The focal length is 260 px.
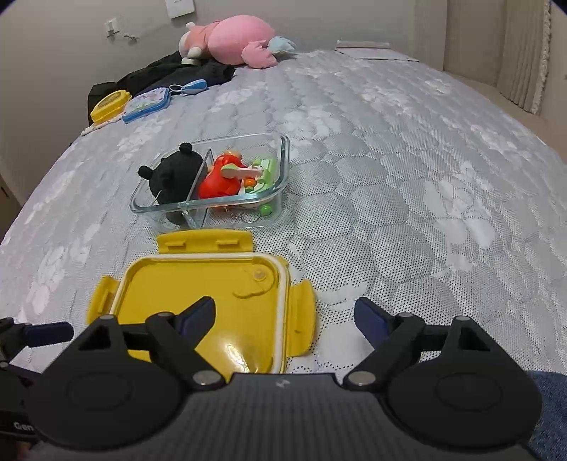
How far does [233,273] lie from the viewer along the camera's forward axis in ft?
0.843

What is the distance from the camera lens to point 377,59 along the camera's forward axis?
32.42 inches

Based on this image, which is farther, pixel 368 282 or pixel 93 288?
pixel 93 288

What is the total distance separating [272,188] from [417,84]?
67.3 centimetres

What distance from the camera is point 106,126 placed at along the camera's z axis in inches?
26.36

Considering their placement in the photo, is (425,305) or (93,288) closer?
(425,305)

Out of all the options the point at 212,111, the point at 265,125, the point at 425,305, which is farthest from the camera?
the point at 212,111

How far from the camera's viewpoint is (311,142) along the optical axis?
1.340 feet

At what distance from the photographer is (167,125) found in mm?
552

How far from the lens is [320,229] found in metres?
0.286

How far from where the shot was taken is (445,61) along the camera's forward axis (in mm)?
1009

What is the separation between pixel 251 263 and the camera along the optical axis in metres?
0.262

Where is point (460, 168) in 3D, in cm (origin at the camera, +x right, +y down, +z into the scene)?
(27.7, -11.2, 33.4)

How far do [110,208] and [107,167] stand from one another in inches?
6.85

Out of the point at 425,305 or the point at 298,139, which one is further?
the point at 298,139

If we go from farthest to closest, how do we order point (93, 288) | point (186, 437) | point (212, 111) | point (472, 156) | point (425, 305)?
point (212, 111), point (472, 156), point (93, 288), point (425, 305), point (186, 437)

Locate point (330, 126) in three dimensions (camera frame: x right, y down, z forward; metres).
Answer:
(0.086, -0.203, 0.441)

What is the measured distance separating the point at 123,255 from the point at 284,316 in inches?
8.67

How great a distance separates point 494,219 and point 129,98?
103.4 centimetres

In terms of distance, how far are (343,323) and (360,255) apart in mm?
76

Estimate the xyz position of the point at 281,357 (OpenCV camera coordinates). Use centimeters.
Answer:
(-0.1, 9.2, 19.4)

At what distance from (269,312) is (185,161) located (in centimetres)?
21.4

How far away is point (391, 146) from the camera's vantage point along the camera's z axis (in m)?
0.386
